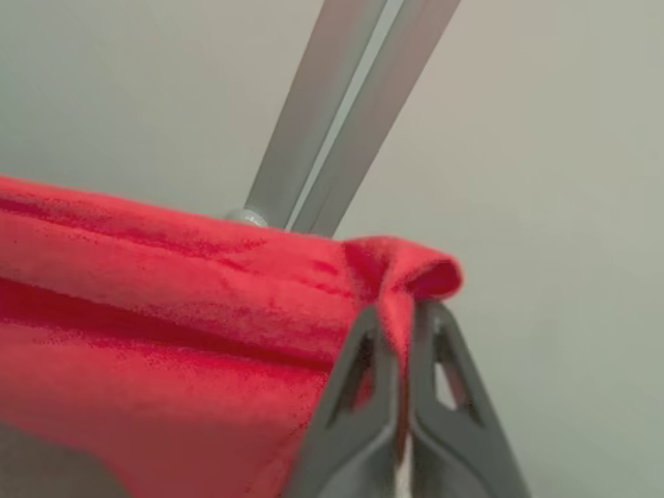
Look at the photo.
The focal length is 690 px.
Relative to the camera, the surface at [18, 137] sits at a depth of 22.8 in.
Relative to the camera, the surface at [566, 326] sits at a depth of 21.1 in.
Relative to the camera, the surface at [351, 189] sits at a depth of 20.7 in.
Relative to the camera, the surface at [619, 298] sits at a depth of 20.1 in.
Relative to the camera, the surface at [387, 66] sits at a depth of 18.5 in.
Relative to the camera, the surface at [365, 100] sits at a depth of 19.2 in.
